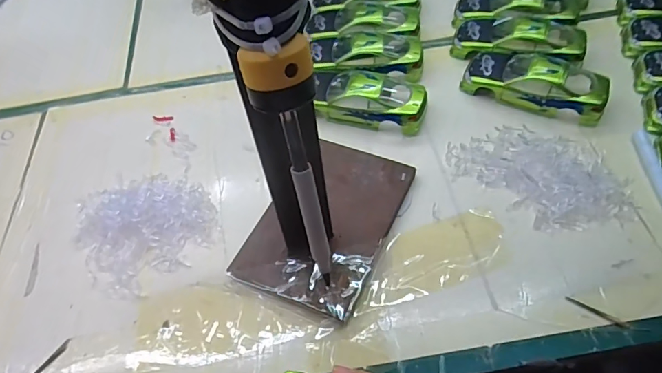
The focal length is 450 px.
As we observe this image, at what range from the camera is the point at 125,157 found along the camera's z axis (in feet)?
1.423

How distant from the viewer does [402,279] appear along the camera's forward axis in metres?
0.339

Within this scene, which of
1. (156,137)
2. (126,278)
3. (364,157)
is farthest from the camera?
(156,137)

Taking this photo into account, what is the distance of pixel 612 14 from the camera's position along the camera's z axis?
1.631 ft

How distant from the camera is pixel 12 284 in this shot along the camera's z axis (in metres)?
0.362

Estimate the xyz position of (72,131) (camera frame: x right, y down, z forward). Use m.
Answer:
(-0.268, -0.057, 0.463)

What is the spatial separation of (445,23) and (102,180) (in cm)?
40.7

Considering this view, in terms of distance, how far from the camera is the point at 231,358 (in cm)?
31.6

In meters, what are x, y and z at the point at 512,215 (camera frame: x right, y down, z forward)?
(0.147, 0.024, 0.363)

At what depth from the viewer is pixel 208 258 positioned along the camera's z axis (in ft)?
1.191

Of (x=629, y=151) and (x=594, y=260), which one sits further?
(x=629, y=151)

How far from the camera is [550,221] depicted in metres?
0.354

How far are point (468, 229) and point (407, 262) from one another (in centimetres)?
5.9

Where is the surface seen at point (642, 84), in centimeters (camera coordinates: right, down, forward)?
(29.7, -9.7, 42.6)

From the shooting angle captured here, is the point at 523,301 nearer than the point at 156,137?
Yes

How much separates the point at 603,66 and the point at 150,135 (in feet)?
1.529

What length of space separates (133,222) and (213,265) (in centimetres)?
8.2

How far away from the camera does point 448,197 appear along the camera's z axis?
379mm

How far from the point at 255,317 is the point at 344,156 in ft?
0.515

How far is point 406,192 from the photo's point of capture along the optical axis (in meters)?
0.379

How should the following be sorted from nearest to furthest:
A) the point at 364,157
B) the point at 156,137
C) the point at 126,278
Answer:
1. the point at 126,278
2. the point at 364,157
3. the point at 156,137

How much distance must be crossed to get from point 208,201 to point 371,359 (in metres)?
0.193

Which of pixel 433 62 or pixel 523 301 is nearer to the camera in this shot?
pixel 523 301
